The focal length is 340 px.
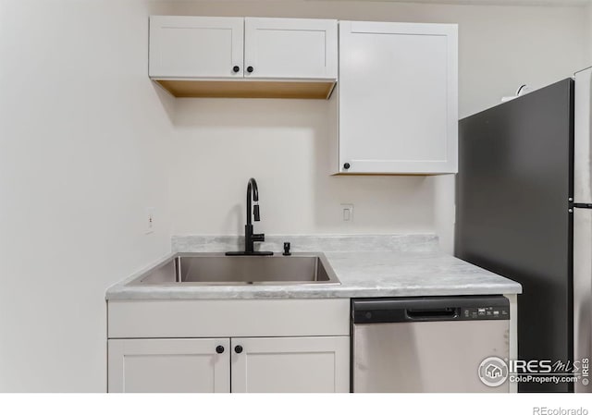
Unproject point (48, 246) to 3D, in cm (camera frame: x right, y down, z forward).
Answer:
(-66, 10, 91)

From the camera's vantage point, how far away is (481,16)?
2.02m

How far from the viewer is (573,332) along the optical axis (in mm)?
1238

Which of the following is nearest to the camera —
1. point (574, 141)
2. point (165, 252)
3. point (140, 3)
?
point (574, 141)

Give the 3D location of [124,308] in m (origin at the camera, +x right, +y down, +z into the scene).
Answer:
(-0.63, 0.37, 1.26)

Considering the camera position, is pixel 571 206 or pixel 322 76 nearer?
pixel 571 206

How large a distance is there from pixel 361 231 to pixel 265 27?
47.1 inches

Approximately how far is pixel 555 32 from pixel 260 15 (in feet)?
5.75

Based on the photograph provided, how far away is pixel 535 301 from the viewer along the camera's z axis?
4.57 ft

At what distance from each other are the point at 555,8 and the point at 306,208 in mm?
1891

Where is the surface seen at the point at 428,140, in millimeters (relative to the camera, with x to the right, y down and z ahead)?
(652, -332, 1684)

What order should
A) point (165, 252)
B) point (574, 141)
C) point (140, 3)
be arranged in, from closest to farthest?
point (574, 141), point (140, 3), point (165, 252)

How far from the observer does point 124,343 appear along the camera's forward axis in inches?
49.6

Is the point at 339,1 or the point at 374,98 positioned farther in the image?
the point at 339,1

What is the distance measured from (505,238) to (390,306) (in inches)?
27.8

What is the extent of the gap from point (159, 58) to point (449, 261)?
1.74 meters

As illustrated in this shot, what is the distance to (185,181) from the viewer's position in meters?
1.96

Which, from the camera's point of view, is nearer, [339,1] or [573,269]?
[573,269]

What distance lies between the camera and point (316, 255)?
1.90m

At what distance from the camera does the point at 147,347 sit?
1.26 meters

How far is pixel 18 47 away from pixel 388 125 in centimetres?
140

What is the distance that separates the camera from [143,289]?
4.12ft

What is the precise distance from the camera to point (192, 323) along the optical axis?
1.27 m
